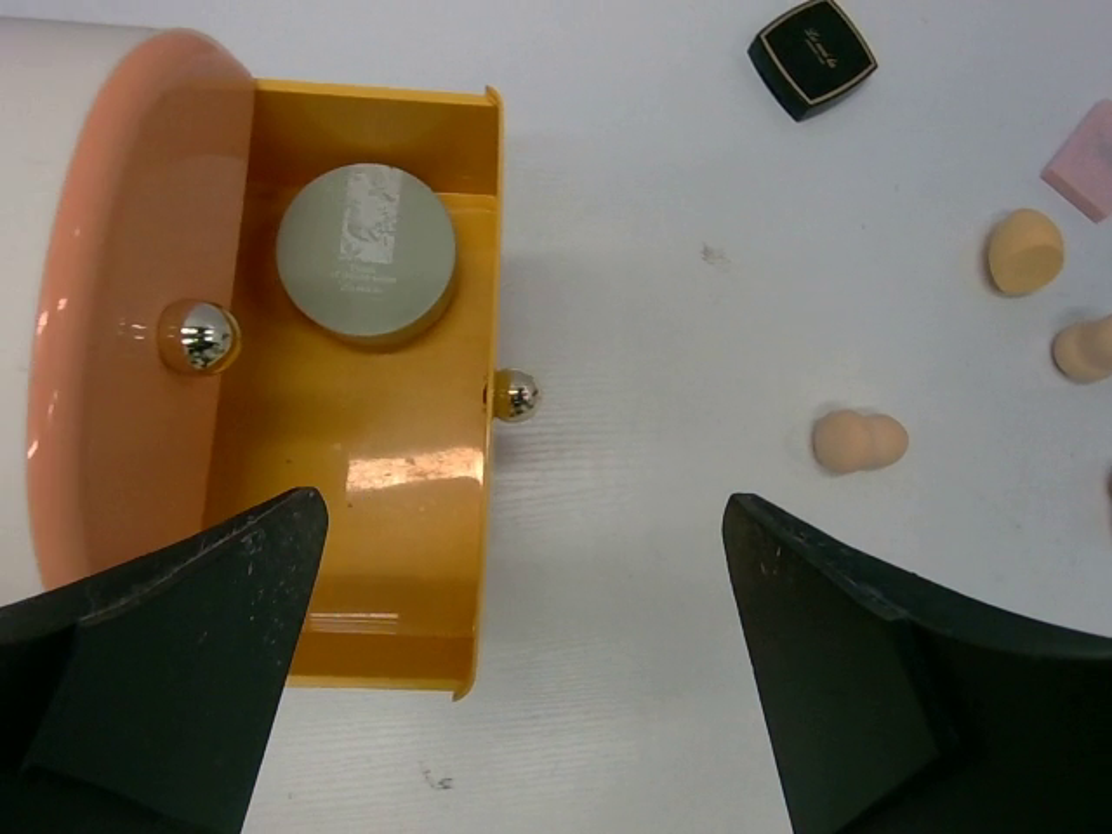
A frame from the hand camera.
**Question:** From the camera's view, to catch the round compact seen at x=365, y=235 before it topples sideways into the silver knob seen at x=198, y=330, put the support on its left or right side?
**Answer:** left

**Question:** If the silver knob tows the round compact behind it, which way is the pair heading in the image, left or right?
**Answer:** left

**Question:** For a close-range photo scan at the same distance, which of the round compact or the silver knob would take more shots to cover completely?
**Answer:** the round compact

**Question:** Under the convention that brightness falls off with distance from the lens in a depth image, which object shows up more brightly, the round compact or the silver knob?
**Answer:** the silver knob

**Question:** Should the robot plan a wider path for the round compact than for the silver knob?
**Answer:** yes

**Question:** Would a depth camera at this viewpoint give the silver knob a greater depth reading than the round compact?
**Answer:** no

